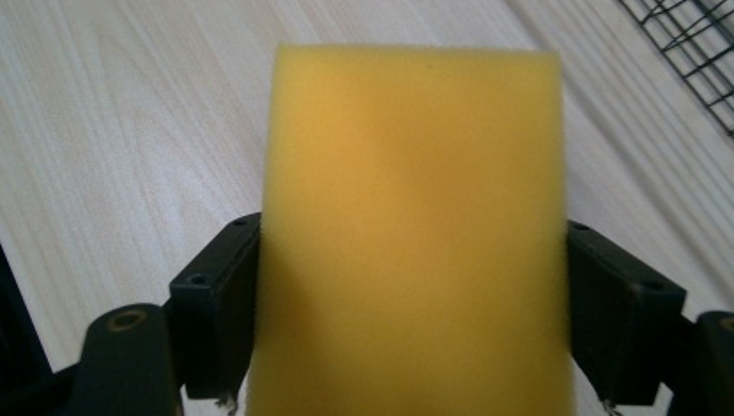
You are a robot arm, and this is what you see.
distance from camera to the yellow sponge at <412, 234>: 0.084m
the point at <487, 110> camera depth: 0.087m
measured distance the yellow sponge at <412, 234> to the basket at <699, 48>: 0.149m
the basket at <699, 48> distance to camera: 0.147m
